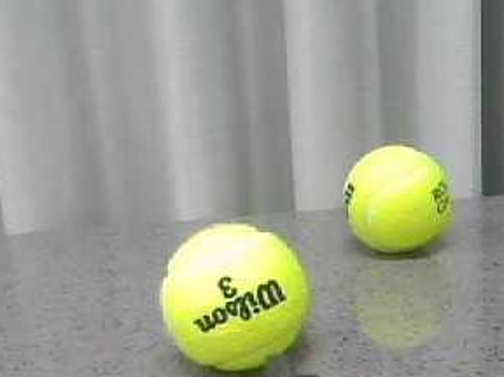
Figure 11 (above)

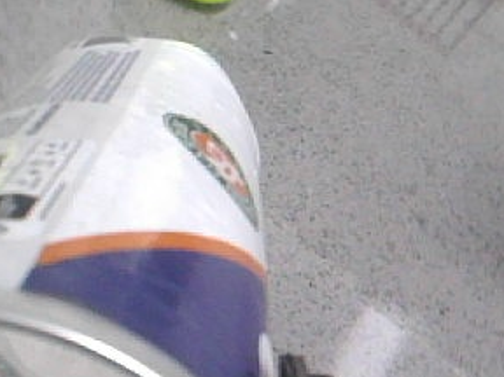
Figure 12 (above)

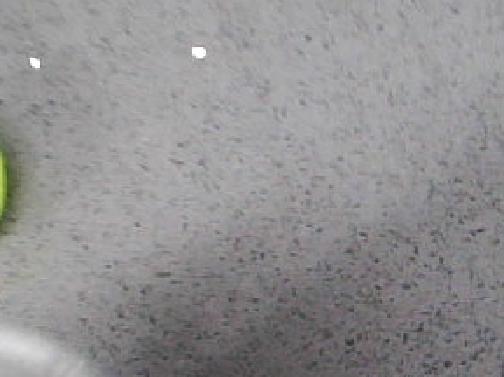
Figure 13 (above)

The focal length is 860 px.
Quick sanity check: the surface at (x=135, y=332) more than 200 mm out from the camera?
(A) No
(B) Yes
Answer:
B
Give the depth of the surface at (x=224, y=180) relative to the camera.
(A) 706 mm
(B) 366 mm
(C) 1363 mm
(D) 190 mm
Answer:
B
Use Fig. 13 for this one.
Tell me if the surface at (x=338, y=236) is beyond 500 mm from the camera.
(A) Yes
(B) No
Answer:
B
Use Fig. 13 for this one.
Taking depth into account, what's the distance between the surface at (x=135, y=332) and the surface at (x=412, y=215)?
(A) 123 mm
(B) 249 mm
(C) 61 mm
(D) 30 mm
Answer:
A
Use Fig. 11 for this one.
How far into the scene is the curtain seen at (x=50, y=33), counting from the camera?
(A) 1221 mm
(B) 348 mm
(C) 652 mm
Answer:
C
